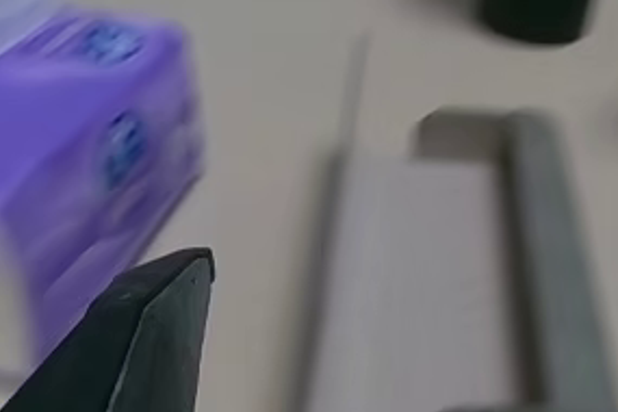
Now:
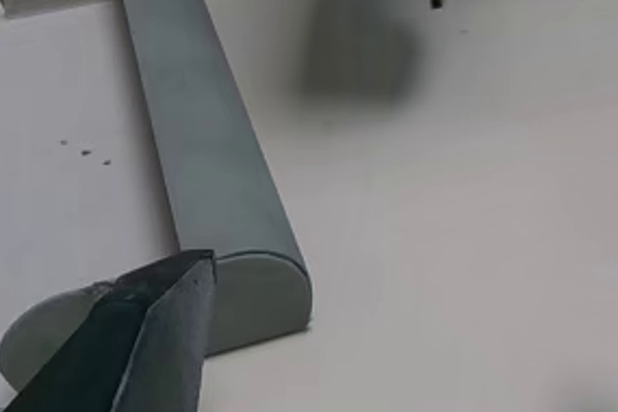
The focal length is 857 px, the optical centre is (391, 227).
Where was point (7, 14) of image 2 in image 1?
[416, 155]
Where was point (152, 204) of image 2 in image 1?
[509, 346]
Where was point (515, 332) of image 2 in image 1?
out of view
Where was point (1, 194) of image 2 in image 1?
[400, 303]
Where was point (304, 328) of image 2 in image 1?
out of view
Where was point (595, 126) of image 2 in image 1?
out of view
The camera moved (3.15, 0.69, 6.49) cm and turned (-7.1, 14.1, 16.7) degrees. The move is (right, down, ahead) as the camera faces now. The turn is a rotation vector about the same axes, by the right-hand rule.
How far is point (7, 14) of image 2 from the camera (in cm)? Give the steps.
In image 1: (416, 155)
Lens distortion: small
Without the rotation = (416, 155) rotated by (7.1, -14.1, -16.7) degrees = (164, 71)
Shift in x = 164 - 7 = 157 px
Pixels from centre = 164 - 391 = -227 px
Depth = (focal length * move right - pixels from centre * move ahead) / shift = (857 * 3.15 - (-227) * 6.49) / 157 = (2699.55 - (-1473.23)) / 157 = 4172.78 / 157 = 26.6 cm
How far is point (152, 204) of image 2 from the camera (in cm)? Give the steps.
In image 1: (509, 346)
Lens distortion: small
Without the rotation = (509, 346) rotated by (7.1, -14.1, -16.7) degrees = (313, 232)
Shift in x = 313 - 152 = 161 px
Pixels from centre = 313 - 391 = -78 px
Depth = (focal length * move right - pixels from centre * move ahead) / shift = (857 * 3.15 - (-78) * 6.49) / 161 = (2699.55 - (-506.22)) / 161 = 3205.77 / 161 = 19.9 cm
